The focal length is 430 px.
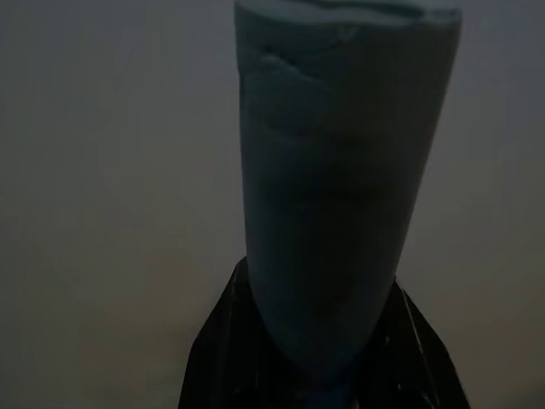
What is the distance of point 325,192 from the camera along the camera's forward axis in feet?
0.182

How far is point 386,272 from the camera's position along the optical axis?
67 mm

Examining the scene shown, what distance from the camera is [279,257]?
0.062m

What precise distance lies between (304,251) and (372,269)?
0.037 feet

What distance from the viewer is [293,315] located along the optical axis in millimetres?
66

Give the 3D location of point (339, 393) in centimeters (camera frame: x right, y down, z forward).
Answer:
(1.2, 3.5, 7.8)

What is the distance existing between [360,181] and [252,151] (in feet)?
0.050

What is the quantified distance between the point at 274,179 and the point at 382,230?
0.017 meters

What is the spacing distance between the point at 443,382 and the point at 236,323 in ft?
0.106

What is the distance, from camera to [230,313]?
67mm

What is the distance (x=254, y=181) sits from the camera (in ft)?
0.197

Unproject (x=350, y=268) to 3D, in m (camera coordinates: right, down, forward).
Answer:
(0.011, 0.009, 0.061)

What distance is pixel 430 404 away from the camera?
6.0 cm

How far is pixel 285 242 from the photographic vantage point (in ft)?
0.199

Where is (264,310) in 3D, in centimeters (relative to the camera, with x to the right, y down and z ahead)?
(-0.1, 1.7, 6.9)

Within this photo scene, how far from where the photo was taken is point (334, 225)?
57mm
